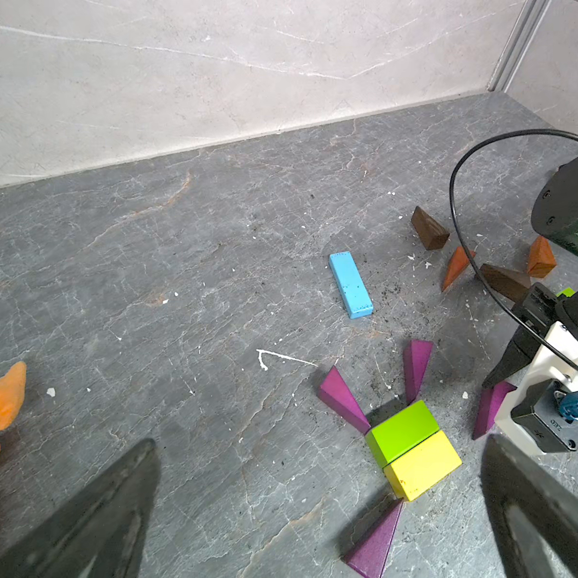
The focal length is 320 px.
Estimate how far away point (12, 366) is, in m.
0.30
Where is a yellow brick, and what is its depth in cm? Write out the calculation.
Location: (426, 464)
Edge pixels: (392, 488), (452, 447)
Size in pixels = √((452 - 392)² + (488 - 447)²) = 73 px
True size ≈ 6.3 cm
Depth = focal length × true size / size in pixels = 320 × 6.3 / 73 = 27.6 cm
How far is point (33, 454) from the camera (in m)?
0.28
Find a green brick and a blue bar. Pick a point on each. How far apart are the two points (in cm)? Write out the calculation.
Green brick: pixel (410, 426), depth ≈ 29.7 cm
Blue bar: pixel (355, 295), depth ≈ 39.1 cm
Gap across the image ≈ 11.5 cm
Depth gap = 39.1 - 29.7 = 9.4 cm
Distance = √(gap across the image² + depth gap²) = √(11.5² + 9.4²) = 14.9 cm
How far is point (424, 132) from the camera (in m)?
0.65
